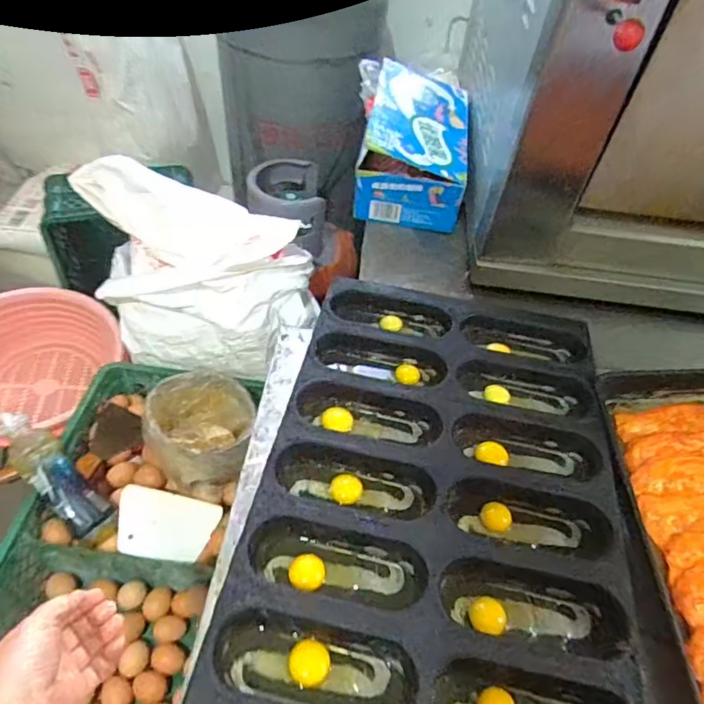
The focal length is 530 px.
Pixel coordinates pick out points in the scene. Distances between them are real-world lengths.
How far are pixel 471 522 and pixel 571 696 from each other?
0.185 metres

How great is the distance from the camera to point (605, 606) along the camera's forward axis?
54.1 cm

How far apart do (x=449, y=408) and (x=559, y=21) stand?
19.39 inches

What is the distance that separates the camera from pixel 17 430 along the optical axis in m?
0.781

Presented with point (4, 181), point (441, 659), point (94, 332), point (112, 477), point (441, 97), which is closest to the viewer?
point (441, 659)

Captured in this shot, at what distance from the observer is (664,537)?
0.614 meters

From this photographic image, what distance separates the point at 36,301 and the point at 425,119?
0.934 meters

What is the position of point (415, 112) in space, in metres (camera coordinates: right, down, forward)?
(0.132, -0.497, 1.095)

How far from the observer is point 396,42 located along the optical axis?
1.555m

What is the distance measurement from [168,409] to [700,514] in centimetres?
77.9

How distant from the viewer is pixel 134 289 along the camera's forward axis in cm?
90.4

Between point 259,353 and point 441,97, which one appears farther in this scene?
point 441,97

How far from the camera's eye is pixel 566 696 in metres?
0.487

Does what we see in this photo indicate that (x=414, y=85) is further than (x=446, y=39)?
No

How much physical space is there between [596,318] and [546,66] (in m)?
0.558

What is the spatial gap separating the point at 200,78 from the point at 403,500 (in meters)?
1.554

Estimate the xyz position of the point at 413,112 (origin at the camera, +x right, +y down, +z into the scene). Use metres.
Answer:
(0.127, -0.495, 1.091)

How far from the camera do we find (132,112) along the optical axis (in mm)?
1457

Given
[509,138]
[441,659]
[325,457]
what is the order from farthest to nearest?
[509,138] → [325,457] → [441,659]

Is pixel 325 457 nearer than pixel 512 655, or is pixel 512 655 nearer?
pixel 512 655

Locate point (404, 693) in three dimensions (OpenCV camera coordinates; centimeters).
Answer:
(4.9, 32.0, 49.4)

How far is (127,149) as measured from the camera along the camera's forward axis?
4.965 feet

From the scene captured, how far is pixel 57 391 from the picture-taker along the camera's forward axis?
1184 mm
